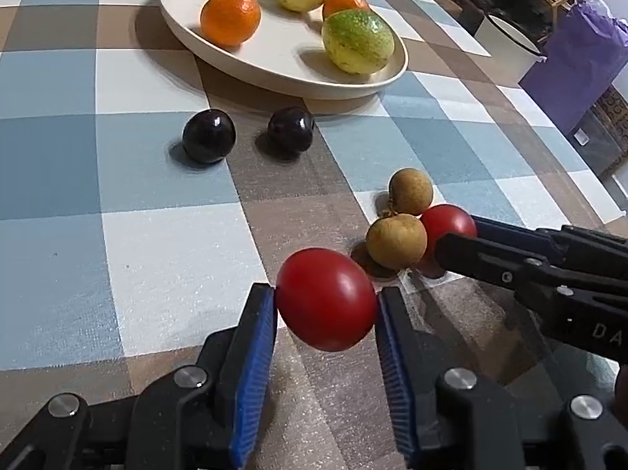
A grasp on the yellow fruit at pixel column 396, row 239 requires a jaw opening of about 29 mm.
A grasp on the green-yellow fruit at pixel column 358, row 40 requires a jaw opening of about 49 mm.
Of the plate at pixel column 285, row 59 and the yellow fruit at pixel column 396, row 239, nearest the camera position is the yellow fruit.
